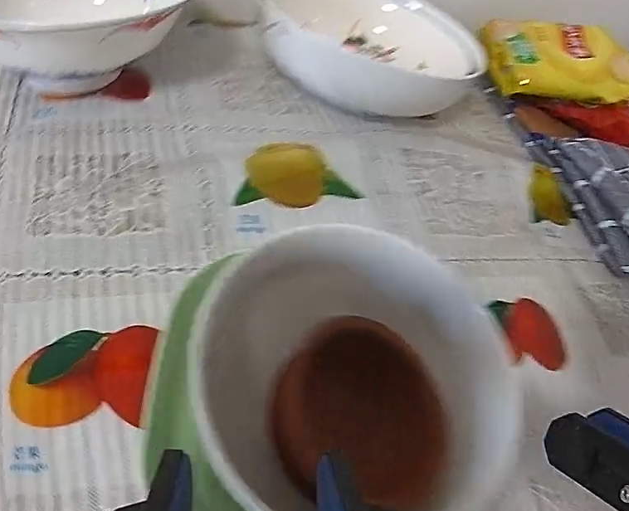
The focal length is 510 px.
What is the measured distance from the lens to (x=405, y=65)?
46.0 cm

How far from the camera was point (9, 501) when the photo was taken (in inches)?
6.46

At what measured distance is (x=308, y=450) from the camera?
0.482 ft

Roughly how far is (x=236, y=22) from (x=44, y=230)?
307mm

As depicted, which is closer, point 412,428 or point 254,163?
point 412,428

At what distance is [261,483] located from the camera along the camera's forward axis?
0.141 metres

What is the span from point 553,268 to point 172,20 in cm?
32.5

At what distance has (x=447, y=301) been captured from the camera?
7.86 inches

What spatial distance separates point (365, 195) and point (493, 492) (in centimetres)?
22.0

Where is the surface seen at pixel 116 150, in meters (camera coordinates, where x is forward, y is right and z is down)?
(0.303, -0.123, -0.070)

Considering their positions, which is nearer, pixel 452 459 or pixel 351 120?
pixel 452 459

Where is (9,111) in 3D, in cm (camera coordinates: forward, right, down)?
(30.3, -20.7, -10.9)

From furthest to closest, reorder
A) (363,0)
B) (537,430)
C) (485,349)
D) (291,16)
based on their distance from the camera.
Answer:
(363,0)
(291,16)
(537,430)
(485,349)

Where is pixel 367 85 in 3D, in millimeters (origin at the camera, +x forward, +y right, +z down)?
(353, 39, -122)

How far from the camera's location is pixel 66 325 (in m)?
0.222

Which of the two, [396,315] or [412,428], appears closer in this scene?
[412,428]

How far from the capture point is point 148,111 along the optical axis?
0.337 metres

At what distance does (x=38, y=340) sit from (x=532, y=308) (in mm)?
302

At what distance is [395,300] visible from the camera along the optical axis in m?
0.200

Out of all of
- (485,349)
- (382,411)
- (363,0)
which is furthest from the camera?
(363,0)

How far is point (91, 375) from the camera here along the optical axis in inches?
8.34

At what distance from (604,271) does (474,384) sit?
272 millimetres

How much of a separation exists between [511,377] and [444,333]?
33mm
